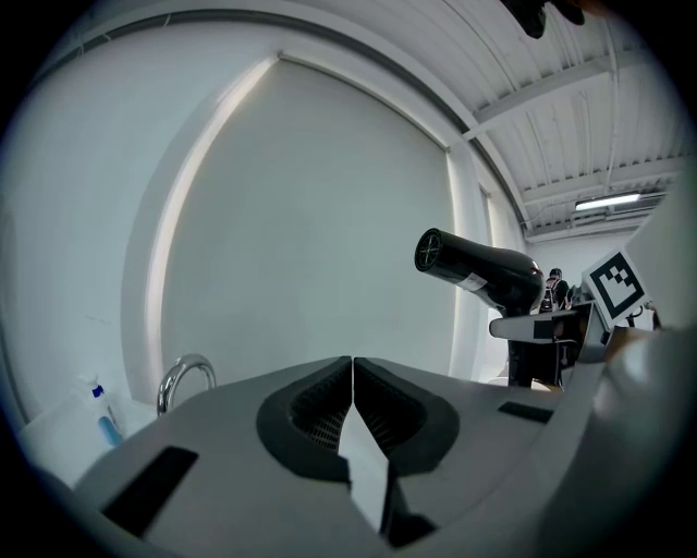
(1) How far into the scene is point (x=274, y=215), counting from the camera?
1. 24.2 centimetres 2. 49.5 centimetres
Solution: 2
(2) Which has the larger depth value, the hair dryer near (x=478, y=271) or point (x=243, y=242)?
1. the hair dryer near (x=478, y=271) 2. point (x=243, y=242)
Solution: 2
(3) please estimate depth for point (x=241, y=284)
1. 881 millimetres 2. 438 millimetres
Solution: 2
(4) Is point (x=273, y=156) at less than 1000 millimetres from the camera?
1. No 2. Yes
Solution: 2
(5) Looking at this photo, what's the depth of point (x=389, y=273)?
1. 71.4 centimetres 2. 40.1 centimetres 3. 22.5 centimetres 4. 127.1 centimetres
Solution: 1
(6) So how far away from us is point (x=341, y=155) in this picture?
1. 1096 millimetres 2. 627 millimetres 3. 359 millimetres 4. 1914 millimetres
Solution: 2
